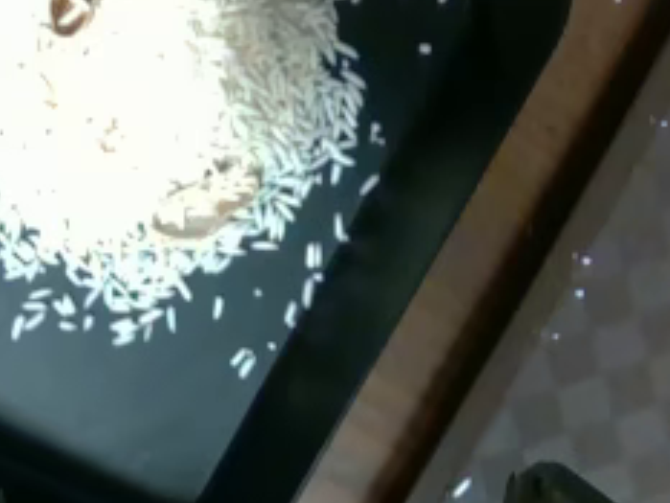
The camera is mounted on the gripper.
[request] When you look at this photo, can you tell me which of the two, point x=484, y=130 or point x=217, y=429, is positioned farther away from the camera that took it?
[reply] Point x=217, y=429
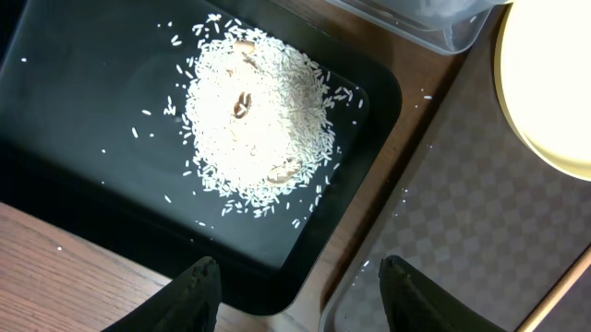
[request] When you look at this photo, can you tell me which of the two, point x=178, y=280 or point x=182, y=235, is positioned farther away from the camera that took it?
[reply] Point x=182, y=235
